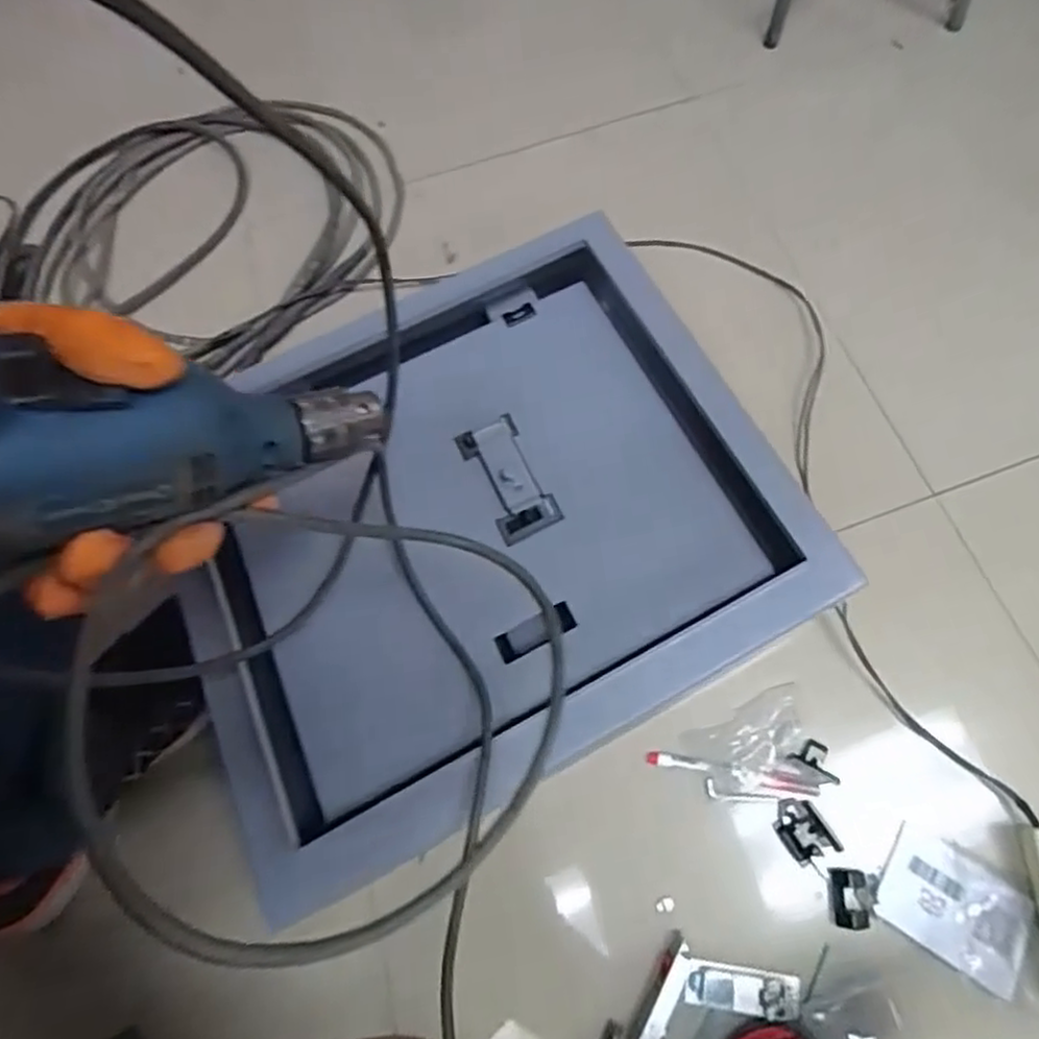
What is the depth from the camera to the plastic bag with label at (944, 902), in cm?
53.7
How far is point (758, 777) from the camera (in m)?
0.58
